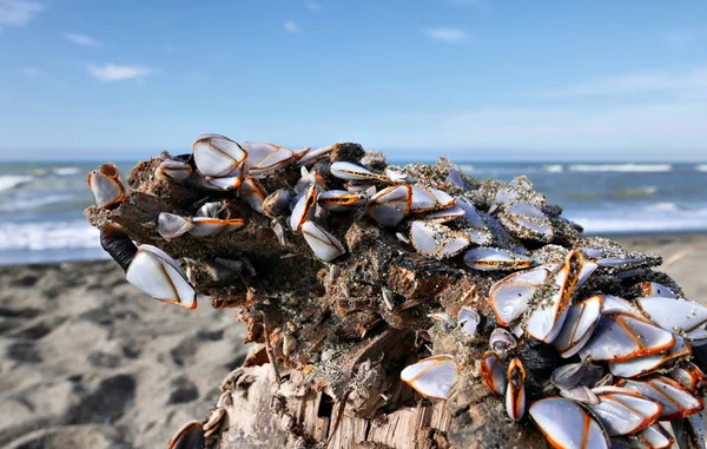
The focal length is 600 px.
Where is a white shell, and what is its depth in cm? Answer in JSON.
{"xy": [625, 339], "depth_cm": 20.6}
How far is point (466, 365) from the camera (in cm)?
20.9
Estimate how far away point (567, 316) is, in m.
0.207
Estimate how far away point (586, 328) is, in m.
0.206
